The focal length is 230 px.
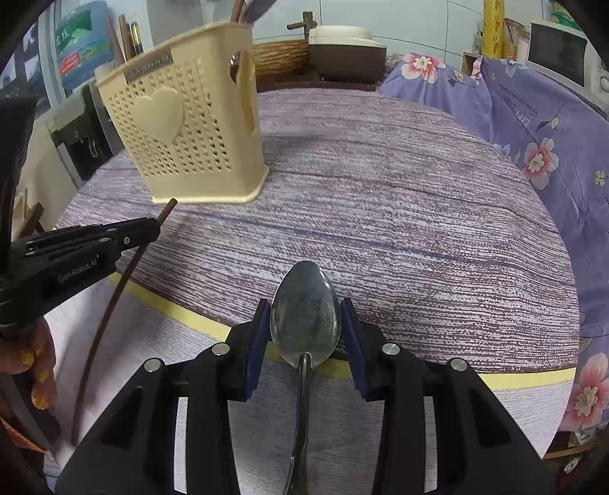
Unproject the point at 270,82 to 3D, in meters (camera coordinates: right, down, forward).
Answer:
(-0.111, -0.521, 0.608)

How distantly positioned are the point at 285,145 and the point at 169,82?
175mm

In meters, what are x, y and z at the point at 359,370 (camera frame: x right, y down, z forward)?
(0.020, 0.045, 0.074)

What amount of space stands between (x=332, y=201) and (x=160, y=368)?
0.175 metres

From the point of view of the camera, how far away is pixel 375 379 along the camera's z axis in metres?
0.067

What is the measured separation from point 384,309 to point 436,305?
3.6cm

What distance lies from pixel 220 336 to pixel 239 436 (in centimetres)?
6.3

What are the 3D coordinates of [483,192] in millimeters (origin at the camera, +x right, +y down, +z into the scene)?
(193, -57, 194)

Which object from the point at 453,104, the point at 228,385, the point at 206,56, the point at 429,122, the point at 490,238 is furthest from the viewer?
the point at 453,104

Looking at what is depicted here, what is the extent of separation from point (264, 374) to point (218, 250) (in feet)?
0.330

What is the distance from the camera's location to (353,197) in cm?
20.0

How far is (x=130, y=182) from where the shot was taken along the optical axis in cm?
26.6

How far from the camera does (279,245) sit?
172 millimetres

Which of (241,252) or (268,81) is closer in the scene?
(241,252)

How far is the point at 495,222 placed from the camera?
165mm

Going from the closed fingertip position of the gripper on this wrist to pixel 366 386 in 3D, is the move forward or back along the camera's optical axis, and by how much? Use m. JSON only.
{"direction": "back", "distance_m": 0.064}

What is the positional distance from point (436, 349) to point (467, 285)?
55mm

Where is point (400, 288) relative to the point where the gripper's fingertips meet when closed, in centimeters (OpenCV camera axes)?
(6.0, -0.9, 1.1)

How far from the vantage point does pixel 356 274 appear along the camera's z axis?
15.1 centimetres

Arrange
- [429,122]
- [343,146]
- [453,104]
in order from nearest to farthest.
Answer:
[343,146] < [429,122] < [453,104]

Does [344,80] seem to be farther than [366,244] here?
Yes

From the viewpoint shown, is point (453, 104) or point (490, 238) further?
point (453, 104)

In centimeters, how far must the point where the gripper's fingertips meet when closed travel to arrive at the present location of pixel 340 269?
4.0

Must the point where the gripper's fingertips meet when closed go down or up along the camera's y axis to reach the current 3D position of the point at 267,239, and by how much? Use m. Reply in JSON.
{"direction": "up", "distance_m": 0.041}

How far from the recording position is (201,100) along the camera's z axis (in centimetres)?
13.0

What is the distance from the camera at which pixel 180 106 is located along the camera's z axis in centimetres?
13.3

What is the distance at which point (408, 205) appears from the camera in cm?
18.9
